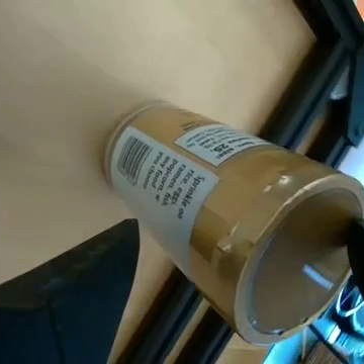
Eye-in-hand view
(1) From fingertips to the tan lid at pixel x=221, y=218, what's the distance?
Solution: About 18 mm straight-line.
